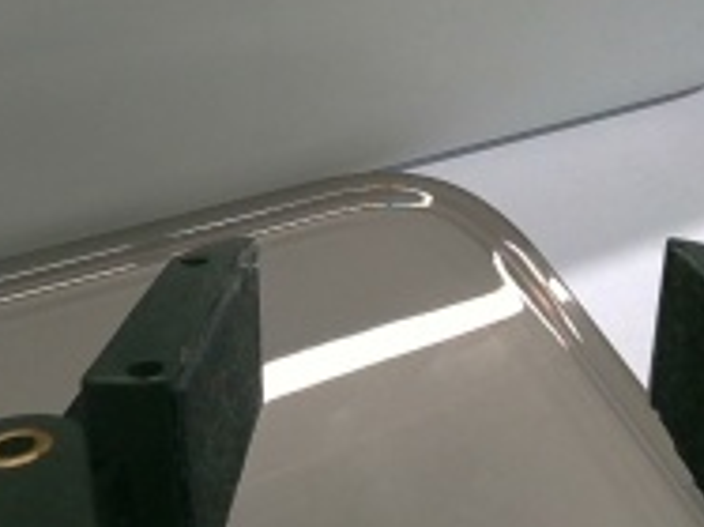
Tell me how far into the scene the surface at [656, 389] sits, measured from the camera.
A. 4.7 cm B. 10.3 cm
B
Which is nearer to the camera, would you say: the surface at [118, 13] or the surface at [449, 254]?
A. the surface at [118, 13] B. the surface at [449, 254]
A
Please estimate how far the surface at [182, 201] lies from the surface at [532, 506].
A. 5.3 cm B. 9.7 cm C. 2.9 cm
B
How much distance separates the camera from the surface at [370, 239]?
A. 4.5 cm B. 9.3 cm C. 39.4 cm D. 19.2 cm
D
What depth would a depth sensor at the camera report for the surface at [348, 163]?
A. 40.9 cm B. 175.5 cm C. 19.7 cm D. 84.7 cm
C
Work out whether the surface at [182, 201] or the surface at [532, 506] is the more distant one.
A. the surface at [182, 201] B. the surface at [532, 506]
A
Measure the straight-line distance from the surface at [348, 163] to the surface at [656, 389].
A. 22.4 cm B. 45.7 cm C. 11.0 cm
C
